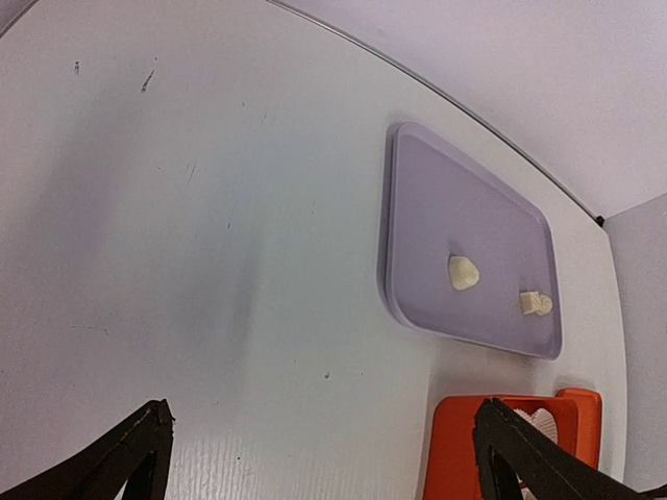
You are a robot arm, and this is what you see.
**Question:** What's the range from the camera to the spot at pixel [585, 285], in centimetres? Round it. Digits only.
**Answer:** 51

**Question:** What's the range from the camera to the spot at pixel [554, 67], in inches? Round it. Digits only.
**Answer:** 15

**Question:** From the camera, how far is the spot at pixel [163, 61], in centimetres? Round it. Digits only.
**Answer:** 25

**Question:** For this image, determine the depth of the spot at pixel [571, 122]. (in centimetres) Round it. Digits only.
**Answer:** 48

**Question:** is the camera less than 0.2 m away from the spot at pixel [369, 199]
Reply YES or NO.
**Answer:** NO.

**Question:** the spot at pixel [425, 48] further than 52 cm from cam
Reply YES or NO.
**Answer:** NO.

